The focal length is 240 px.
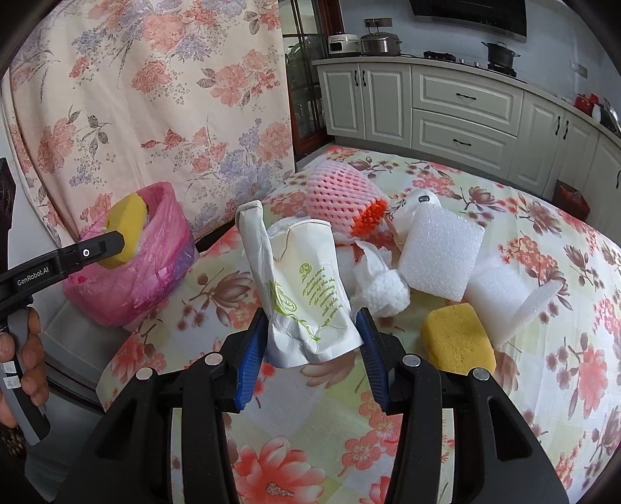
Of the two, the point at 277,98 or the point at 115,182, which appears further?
the point at 277,98

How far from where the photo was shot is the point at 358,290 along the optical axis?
0.18 metres

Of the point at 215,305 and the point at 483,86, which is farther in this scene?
the point at 483,86

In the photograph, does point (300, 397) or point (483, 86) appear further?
point (483, 86)

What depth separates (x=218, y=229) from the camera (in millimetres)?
597

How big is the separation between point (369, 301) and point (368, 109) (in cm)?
175.5

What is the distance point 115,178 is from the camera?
0.34 metres

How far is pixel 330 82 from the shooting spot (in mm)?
1481

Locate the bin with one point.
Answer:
(148, 268)

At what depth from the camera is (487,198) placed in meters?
0.29

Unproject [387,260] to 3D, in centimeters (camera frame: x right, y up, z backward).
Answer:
(6.2, -0.3, -18.9)

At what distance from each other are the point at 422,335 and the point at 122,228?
26.0 cm

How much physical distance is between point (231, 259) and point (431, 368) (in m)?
0.27

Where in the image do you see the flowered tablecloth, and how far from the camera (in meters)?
[310, 446], 0.139 meters

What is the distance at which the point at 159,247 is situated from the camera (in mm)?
267

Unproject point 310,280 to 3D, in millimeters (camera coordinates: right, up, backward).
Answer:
(-1, -12, -114)

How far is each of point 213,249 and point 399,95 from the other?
1.60m

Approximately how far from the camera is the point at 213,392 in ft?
0.20

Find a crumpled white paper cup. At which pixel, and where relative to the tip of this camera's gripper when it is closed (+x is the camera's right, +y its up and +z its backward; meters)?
(307, 287), offset (-0.003, 0.022, 0.017)

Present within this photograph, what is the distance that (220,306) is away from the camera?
0.803 feet

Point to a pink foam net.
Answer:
(337, 198)

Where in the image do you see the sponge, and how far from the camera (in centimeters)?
[126,228], 15.5 centimeters
